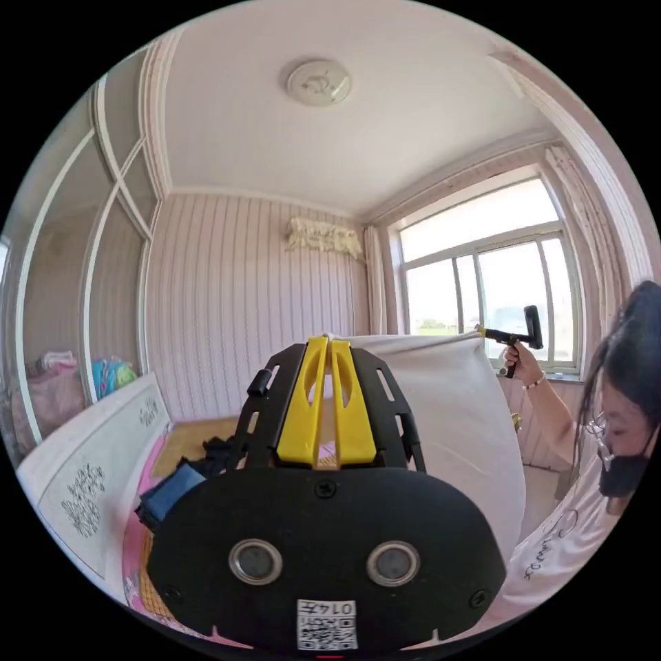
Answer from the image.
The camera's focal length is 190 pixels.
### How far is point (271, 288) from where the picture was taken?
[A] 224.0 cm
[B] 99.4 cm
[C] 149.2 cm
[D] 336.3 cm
A

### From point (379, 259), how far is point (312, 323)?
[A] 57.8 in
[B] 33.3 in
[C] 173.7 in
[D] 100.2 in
A

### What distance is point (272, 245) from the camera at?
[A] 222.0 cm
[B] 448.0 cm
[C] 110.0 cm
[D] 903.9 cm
A

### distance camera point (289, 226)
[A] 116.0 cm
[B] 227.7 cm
B

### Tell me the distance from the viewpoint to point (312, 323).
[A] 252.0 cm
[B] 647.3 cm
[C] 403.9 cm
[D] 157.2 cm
A

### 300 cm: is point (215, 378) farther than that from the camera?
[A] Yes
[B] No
B

